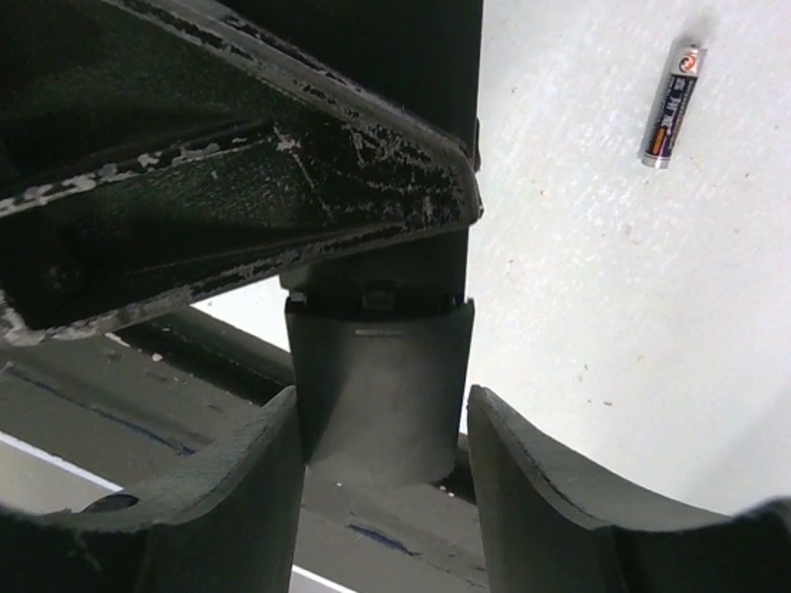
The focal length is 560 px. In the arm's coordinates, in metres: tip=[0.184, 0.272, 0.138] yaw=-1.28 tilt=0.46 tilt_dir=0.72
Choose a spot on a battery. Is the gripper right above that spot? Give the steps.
Battery: at (682, 70)
Where the gripper would land: (387, 396)
Offset right in the picture ≈ 0.084 m
Offset up in the picture ≈ 0.075 m
Picture right, in the arm's axes = (cos(yaw), sin(yaw)) = (cos(-1.28), sin(-1.28)) = (0.287, -0.958)
Picture up, in the arm's axes = (-sin(yaw), cos(yaw)) = (0.958, 0.287)
Move = offset right · picture right + offset up · picture up = 0.084 · (0.287, -0.958) + 0.075 · (0.958, 0.287) = (0.096, -0.059) m
Target = tip + move = (0.184, 0.272) + (0.096, -0.059) = (0.280, 0.213) m
Distance to move = √(0.096² + (-0.059)²) = 0.113 m
Lined up (within 0.02 m)? 0.113 ≥ 0.02, so no
